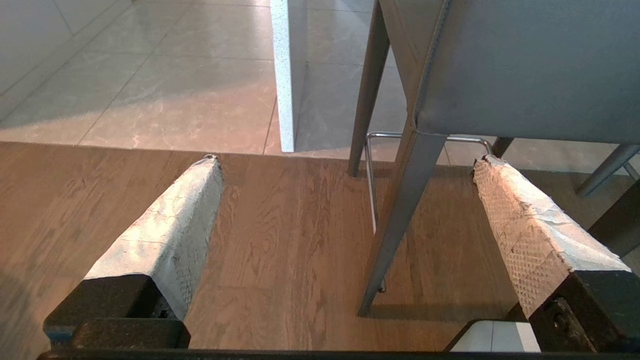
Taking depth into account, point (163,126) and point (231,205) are 43 cm apart.
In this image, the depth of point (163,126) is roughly 109 cm.
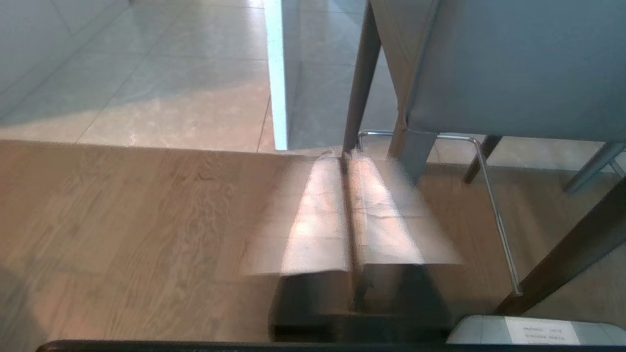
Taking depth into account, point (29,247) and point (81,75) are 81 cm apart.
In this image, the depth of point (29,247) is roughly 78 cm.
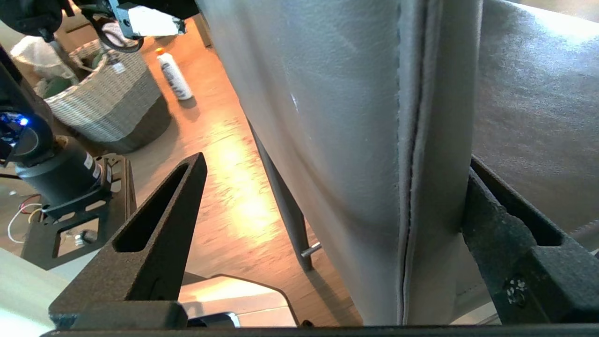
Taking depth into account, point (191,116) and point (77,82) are 45 cm apart.
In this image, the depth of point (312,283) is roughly 76 cm.
